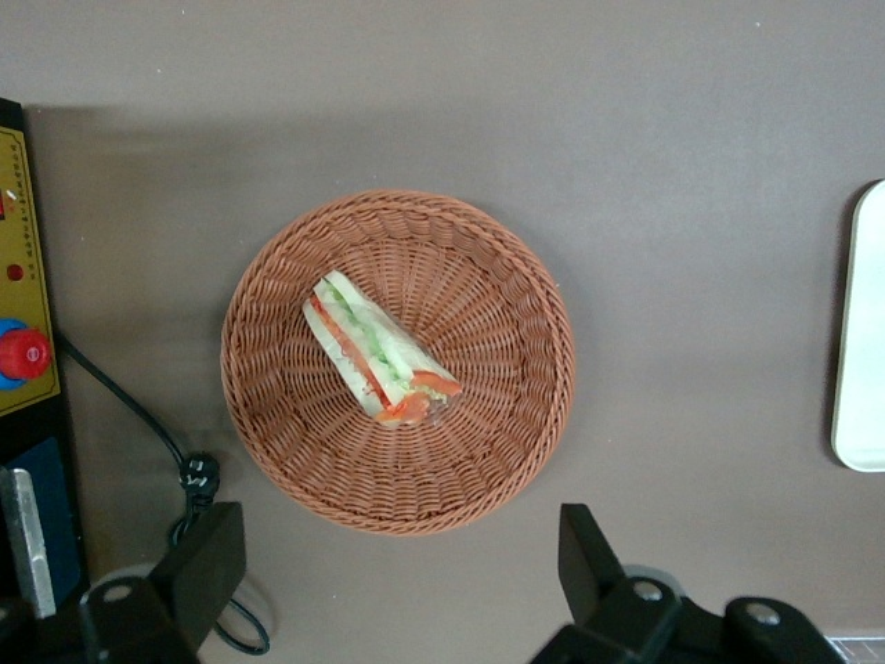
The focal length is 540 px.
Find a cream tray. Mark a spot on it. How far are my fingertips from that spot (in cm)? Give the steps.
Where the fingertips would meet: at (406, 511), depth ≈ 16.3 cm
Cream tray: at (860, 334), depth ≈ 47.6 cm
Ahead = object depth − fingertip depth = 47.6 − 16.3 = 31.3 cm
Right of the fingertips ≈ 38.2 cm
Down from the fingertips ≈ -5.7 cm
Straight-line distance = √(ahead² + right² + down²) = √(31.3² + 38.2² + (-5.7)²) = 49.7 cm
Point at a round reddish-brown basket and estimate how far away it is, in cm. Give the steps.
Position in the image: (275, 430)
Edge pixels: (221, 363), (573, 363)
Span in the image = 573 − 221 = 352 px
Actual span ≈ 29.0 cm
Distance from the camera = focal length × actual span ÷ span in the image = 540 × 29.0 ÷ 352 = 44.5 cm
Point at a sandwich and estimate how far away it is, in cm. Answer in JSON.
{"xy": [382, 353], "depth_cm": 38.9}
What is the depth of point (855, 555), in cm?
52.0
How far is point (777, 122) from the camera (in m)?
0.446
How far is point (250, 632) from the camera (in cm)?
55.8
